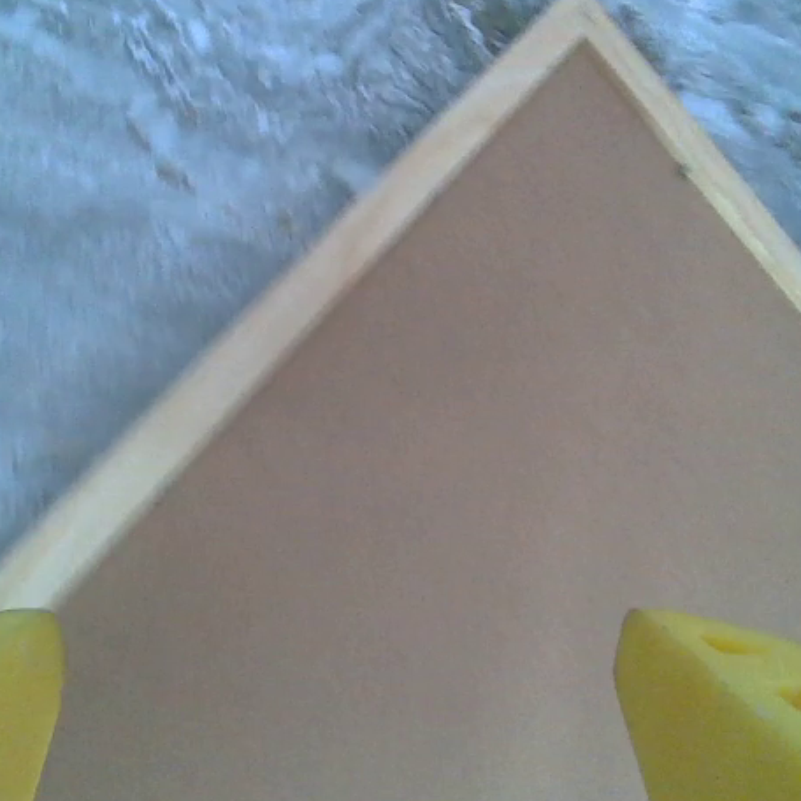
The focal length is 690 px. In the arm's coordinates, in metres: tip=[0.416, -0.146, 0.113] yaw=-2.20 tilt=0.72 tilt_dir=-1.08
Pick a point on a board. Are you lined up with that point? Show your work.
Board: at (497, 496)
Going straight down, the gripper lands at: (210, 587)
Gap right in the picture ~ 0.089 m
Gap up in the picture ~ 0.025 m
Picture right, in the arm's axes = (cos(yaw), sin(yaw)) = (cos(-2.20), sin(-2.20)) = (-0.589, -0.808)
Picture up, in the arm's axes = (-sin(yaw), cos(yaw)) = (0.808, -0.589)
Move = gap right * picture right + gap up * picture up = 0.089 * (-0.589, -0.808) + 0.025 * (0.808, -0.589) = (-0.032, -0.087) m
Target = tip + move = (0.416, -0.146) + (-0.032, -0.087) = (0.384, -0.233) m
Distance to move = sqrt((-0.032)**2 + (-0.087)**2) = 0.093 m
Lined up (within 0.02 m)? 0.093 >= 0.02, so no
